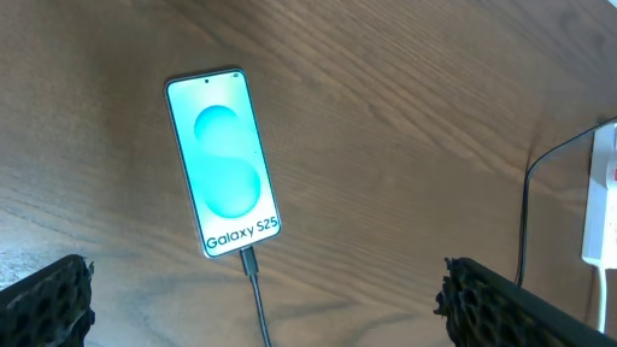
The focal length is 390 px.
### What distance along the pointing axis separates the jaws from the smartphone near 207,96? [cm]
23.1 cm.

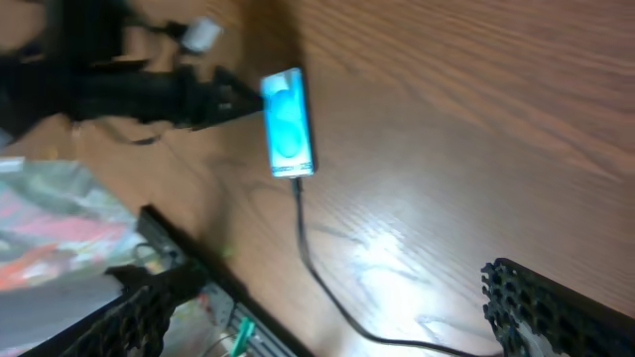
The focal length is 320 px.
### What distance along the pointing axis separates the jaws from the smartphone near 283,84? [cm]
37.7 cm.

